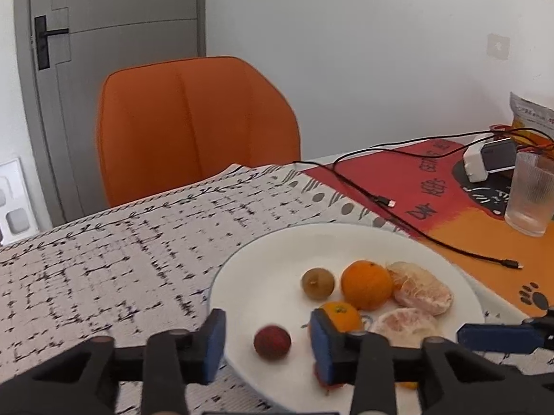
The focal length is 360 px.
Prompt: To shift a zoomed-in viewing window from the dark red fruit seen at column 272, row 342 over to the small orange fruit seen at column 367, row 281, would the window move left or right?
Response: right

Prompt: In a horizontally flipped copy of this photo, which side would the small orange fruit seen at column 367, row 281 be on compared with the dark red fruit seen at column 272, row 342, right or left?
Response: left

